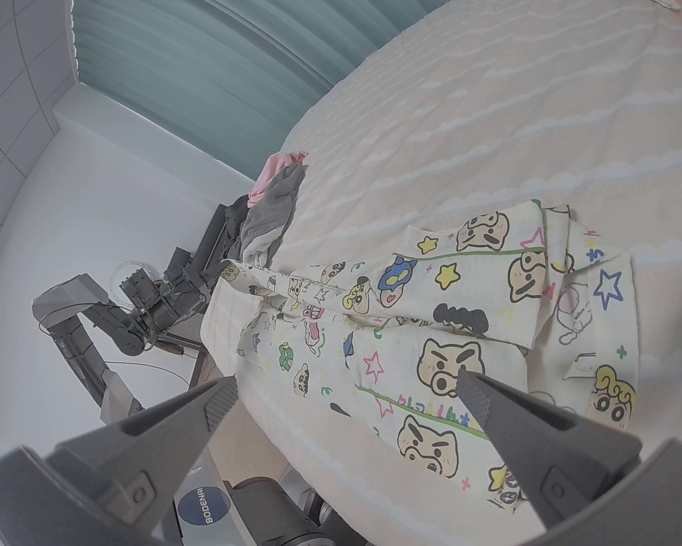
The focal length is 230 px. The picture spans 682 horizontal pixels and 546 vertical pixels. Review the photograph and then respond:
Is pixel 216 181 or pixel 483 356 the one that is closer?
pixel 483 356

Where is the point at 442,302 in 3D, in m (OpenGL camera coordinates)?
(0.081, -0.024, -0.177)

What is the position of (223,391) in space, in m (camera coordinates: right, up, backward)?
(-0.047, -0.047, -0.082)

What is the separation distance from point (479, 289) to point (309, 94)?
1.823 m

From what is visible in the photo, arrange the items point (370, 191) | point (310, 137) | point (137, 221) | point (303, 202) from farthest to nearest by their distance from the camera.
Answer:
point (137, 221) > point (310, 137) > point (303, 202) > point (370, 191)

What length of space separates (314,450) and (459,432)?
0.205 m

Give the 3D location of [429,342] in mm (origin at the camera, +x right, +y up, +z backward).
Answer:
(63, -50, -159)

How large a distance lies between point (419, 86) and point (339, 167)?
0.249 meters

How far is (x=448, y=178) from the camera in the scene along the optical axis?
25.4 centimetres

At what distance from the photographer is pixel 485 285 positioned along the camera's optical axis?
15.4 centimetres

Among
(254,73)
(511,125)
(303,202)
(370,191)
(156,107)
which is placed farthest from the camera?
(156,107)

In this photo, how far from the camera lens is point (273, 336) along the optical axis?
38.4 cm

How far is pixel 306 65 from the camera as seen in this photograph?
1.187 metres

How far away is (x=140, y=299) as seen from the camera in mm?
330

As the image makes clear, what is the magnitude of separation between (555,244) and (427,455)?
0.558 feet

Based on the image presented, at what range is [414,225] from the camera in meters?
0.270

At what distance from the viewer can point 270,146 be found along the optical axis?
6.671 feet

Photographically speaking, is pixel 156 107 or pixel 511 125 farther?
pixel 156 107

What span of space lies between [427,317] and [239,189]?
286.2 centimetres

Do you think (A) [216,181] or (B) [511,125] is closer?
(B) [511,125]

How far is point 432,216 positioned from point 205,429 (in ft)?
0.882

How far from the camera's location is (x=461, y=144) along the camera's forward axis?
0.255 m

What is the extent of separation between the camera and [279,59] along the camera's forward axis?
1162mm
